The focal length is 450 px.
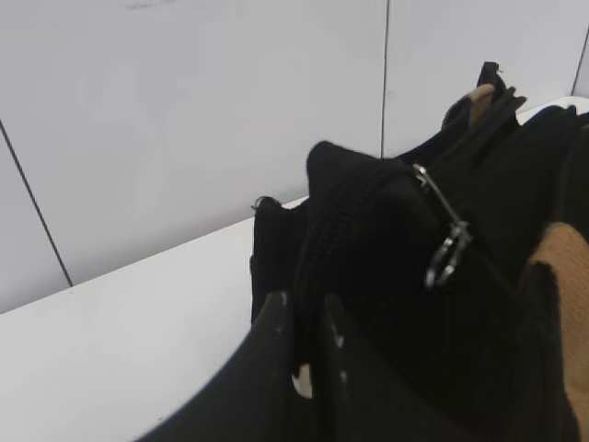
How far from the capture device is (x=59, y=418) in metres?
0.313

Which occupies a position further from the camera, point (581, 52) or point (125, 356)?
point (581, 52)

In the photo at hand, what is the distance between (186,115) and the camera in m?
0.410

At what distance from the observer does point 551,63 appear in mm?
668

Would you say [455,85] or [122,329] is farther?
[455,85]

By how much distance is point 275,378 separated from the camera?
7.8 cm

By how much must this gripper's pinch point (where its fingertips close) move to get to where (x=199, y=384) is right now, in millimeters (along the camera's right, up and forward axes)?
(-71, -93, 208)

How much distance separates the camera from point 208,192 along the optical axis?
462 millimetres

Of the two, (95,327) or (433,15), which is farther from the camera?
(433,15)

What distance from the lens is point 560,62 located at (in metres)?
0.678

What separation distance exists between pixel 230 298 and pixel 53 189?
0.173 m

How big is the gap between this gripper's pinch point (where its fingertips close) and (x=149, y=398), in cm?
24.8

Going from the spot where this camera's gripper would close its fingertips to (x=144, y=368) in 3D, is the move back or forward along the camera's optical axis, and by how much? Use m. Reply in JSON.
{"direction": "forward", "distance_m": 0.223}

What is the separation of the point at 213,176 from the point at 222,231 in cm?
6.5

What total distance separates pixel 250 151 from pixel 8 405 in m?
0.290

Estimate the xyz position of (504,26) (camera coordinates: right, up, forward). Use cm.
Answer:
(26.5, 22.7, 57.7)

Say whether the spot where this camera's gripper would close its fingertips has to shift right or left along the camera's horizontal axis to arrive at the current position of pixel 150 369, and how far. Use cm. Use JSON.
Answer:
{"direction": "left", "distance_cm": 11.1}

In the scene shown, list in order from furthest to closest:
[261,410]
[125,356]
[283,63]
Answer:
[283,63], [125,356], [261,410]

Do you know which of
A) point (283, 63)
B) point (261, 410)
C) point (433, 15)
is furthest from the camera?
point (433, 15)

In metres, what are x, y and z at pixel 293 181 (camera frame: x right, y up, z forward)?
(-0.002, 0.027, 0.514)

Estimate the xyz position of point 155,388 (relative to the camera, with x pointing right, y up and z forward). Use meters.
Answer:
(-0.100, -0.131, 0.328)

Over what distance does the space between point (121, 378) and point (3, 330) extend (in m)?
0.129

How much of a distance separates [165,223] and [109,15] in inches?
7.63

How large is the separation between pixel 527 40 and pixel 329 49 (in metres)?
0.326

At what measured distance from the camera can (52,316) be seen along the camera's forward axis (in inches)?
15.55

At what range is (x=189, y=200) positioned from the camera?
45.3 centimetres

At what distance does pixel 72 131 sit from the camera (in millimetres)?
365
